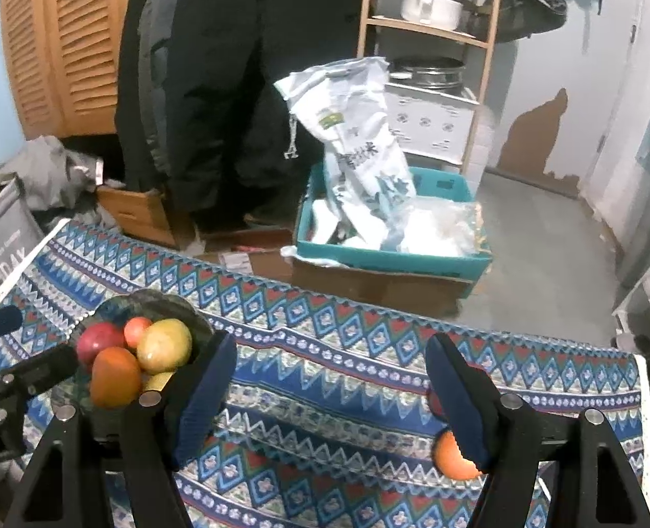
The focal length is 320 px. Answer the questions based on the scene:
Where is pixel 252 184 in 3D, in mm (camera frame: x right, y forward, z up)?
(-163, 679, 177)

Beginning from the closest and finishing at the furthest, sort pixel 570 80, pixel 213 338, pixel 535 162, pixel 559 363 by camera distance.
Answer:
1. pixel 213 338
2. pixel 559 363
3. pixel 570 80
4. pixel 535 162

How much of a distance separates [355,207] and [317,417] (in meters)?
0.378

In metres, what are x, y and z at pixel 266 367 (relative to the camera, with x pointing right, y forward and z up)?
(-0.064, 0.327, -0.113)

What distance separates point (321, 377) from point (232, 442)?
123 mm

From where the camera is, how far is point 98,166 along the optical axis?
0.840 meters

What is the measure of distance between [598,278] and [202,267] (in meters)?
1.437

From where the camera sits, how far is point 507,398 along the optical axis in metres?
0.071

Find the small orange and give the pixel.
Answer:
[451, 460]

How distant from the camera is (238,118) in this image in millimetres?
560

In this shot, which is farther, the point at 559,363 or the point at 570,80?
the point at 570,80

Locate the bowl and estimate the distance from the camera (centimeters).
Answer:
(159,302), 36.7 centimeters

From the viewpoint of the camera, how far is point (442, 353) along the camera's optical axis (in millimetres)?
95

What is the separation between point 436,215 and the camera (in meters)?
0.532

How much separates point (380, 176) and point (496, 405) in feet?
1.775

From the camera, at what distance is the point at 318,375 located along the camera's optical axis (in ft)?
1.102

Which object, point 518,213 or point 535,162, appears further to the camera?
point 535,162

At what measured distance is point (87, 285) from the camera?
419 mm

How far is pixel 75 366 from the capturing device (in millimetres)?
123
